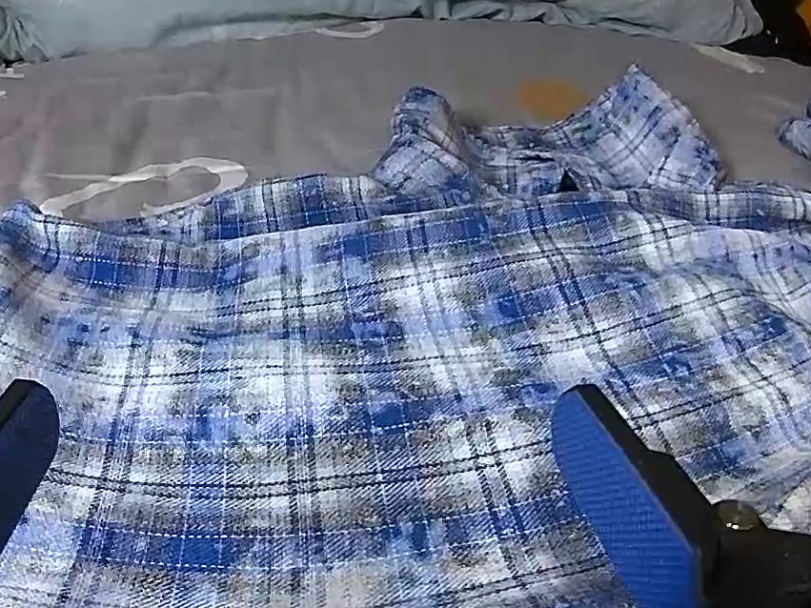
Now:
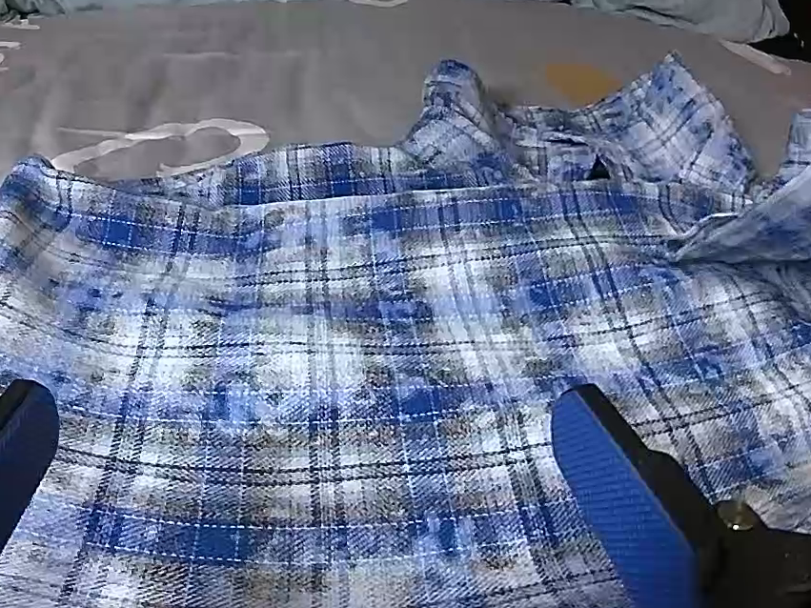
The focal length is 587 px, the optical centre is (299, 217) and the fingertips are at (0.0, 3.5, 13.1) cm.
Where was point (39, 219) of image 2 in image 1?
[29, 262]
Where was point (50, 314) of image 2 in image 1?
[41, 348]
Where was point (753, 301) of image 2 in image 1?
[722, 298]
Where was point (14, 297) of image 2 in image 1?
[8, 334]
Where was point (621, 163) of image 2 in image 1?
[589, 174]
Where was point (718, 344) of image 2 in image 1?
[687, 343]
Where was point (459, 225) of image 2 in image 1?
[428, 246]
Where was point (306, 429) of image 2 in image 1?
[283, 445]
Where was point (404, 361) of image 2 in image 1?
[376, 378]
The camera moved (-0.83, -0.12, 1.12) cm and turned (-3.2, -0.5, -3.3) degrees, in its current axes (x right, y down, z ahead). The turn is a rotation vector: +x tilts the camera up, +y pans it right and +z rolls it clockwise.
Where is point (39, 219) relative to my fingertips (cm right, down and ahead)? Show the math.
Same point in image 1: (29, 262)
Lens distortion: too large to triangulate
Depth by eye ≈ 20.5 cm
Right of the camera ≈ -9.7 cm
Down from the camera ≈ 0.1 cm
Offset = (right, down, depth) − fingertips = (-9.7, 0.1, 20.5) − (0.0, 3.5, 13.1) = (-9.7, -3.4, 7.4) cm
Between the fingers? no
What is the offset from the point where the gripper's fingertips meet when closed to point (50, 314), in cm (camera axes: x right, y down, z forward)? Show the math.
Same point in image 1: (41, 348)
Lens distortion: too large to triangulate
Depth by eye ≈ 16.9 cm
Right of the camera ≈ -7.7 cm
Down from the camera ≈ 3.0 cm
Offset = (right, down, depth) − fingertips = (-7.7, 3.0, 16.9) − (0.0, 3.5, 13.1) = (-7.7, -0.5, 3.8) cm
Between the fingers? no
